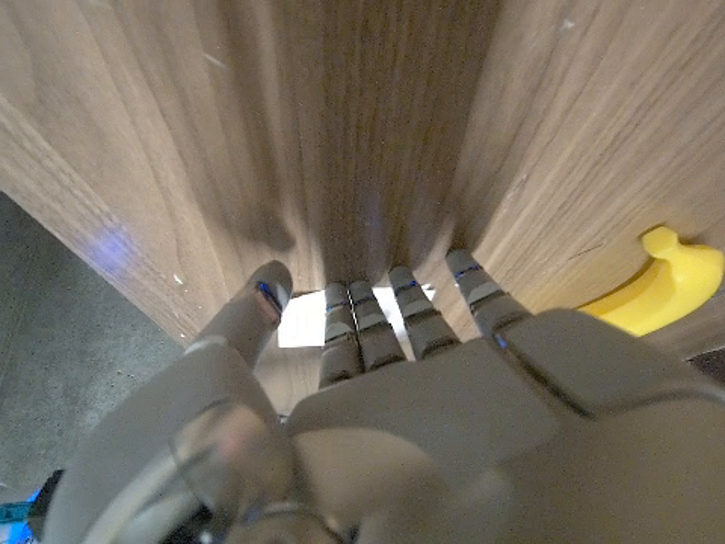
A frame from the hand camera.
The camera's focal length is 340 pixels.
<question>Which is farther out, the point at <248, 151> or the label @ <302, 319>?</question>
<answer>The label @ <302, 319></answer>
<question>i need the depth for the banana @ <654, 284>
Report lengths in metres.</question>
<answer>About 0.212m</answer>
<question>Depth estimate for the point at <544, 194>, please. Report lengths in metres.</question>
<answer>About 0.149m</answer>
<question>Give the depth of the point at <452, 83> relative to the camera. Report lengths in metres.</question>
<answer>About 0.103m</answer>
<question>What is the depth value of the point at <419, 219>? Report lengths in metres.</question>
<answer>About 0.149m</answer>
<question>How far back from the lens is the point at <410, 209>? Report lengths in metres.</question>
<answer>About 0.143m</answer>
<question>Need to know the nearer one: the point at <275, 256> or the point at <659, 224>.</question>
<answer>The point at <275, 256></answer>
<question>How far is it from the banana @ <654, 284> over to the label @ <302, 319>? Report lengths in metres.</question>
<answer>About 0.210m</answer>
